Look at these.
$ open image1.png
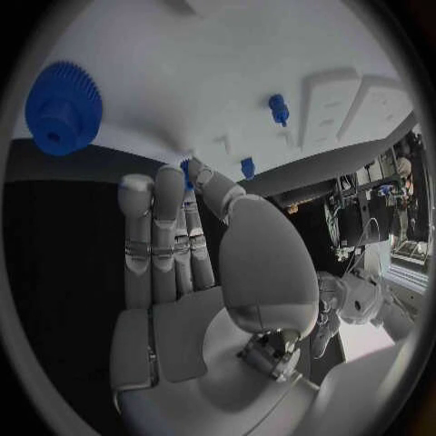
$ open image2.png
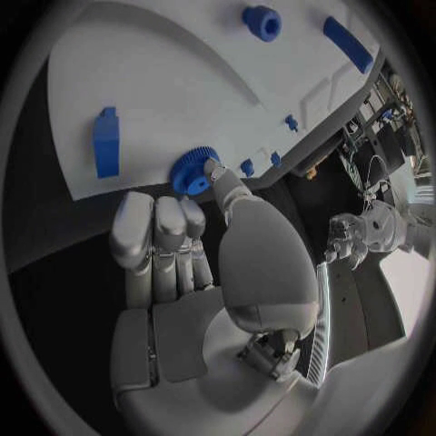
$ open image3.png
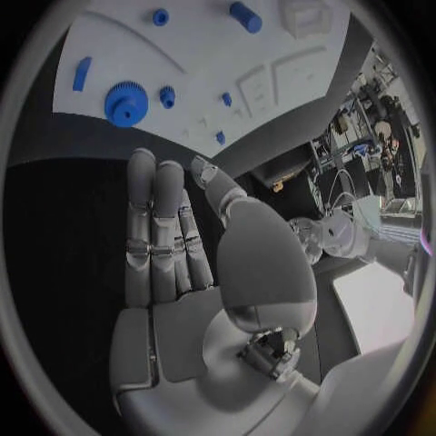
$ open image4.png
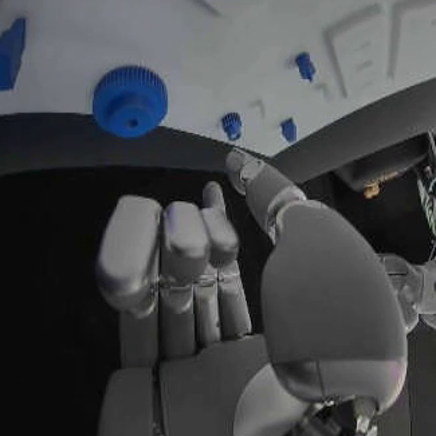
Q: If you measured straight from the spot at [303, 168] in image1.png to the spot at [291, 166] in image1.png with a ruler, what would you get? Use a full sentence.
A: The vector from the spot at [303, 168] in image1.png to the spot at [291, 166] in image1.png has a length of 51 millimeters.
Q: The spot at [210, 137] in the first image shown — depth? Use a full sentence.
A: The z-distance from the camera to the spot at [210, 137] in the first image shown is 115 millimeters.
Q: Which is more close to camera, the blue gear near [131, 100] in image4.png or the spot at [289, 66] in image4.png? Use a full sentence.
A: In the depth comparison of the blue gear near [131, 100] in image4.png and the spot at [289, 66] in image4.png, the closer one is the blue gear near [131, 100] in image4.png.
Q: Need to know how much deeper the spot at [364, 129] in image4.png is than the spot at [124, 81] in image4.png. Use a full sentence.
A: The additional distance from the camera to the spot at [364, 129] in image4.png, beyond the spot at [124, 81] in image4.png, is 170 millimeters.
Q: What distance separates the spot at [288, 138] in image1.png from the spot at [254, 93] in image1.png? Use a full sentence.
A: As the crow flies, the spot at [288, 138] in image1.png to the spot at [254, 93] in image1.png is 72 millimeters.
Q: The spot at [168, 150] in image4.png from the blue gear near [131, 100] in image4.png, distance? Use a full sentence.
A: The 3D distance between the spot at [168, 150] in image4.png and the blue gear near [131, 100] in image4.png comes to 128 millimeters.
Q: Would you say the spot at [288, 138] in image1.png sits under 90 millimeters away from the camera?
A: no
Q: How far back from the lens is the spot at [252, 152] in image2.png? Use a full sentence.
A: Measured from the camera, the spot at [252, 152] in image2.png is 183 millimeters away.
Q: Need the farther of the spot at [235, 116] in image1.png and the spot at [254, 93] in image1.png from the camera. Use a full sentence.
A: Ranking the spot at [235, 116] in image1.png and the spot at [254, 93] in image1.png by depth, the farther comes out as the spot at [235, 116] in image1.png.
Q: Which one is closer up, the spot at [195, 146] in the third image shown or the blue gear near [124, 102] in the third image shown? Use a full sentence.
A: The spot at [195, 146] in the third image shown and the blue gear near [124, 102] in the third image shown differ in depth, and the closer of them is the blue gear near [124, 102] in the third image shown.
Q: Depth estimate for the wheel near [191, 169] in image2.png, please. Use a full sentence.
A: The distance between the camera and the wheel near [191, 169] in image2.png comes out to 118 millimeters.
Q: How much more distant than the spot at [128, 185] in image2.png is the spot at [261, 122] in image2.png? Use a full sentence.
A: The difference in camera distance, the spot at [261, 122] in image2.png minus the spot at [128, 185] in image2.png, is 20 millimeters.
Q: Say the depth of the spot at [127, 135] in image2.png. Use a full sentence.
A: From the lens, the spot at [127, 135] in image2.png is about 62 millimeters away.
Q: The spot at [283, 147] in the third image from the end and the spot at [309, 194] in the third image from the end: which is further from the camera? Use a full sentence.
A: Between the spot at [283, 147] in the third image from the end and the spot at [309, 194] in the third image from the end, the more distant from the lens is the spot at [309, 194] in the third image from the end.
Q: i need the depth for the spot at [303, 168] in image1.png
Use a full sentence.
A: The depth of the spot at [303, 168] in image1.png is 247 millimeters.
